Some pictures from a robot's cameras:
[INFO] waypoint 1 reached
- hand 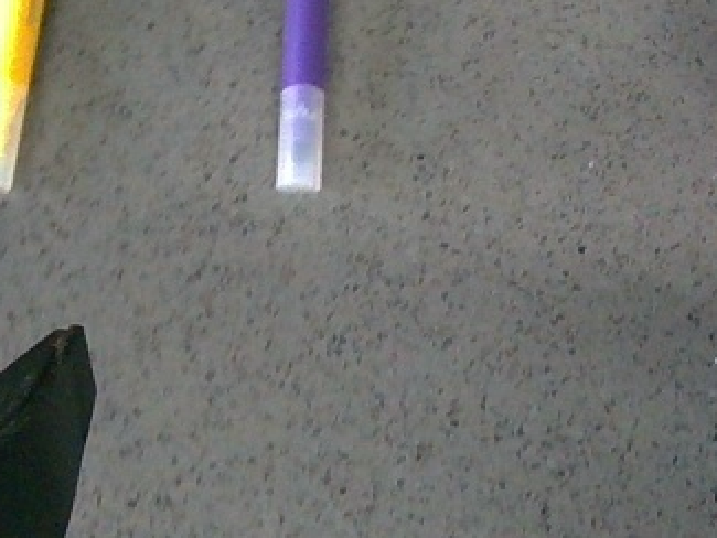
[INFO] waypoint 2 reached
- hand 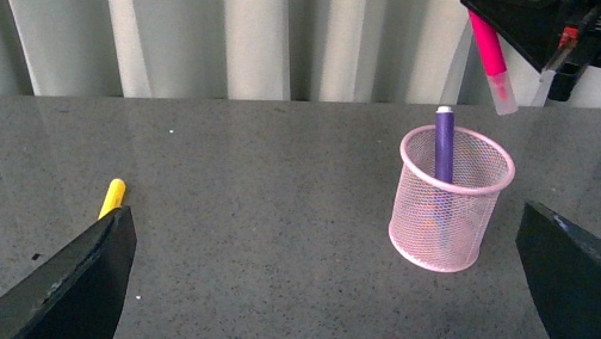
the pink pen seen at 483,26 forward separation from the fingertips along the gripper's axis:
23.2 cm.
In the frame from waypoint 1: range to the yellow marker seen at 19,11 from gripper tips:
25.0 cm.
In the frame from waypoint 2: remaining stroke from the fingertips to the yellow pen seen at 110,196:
28.7 cm.
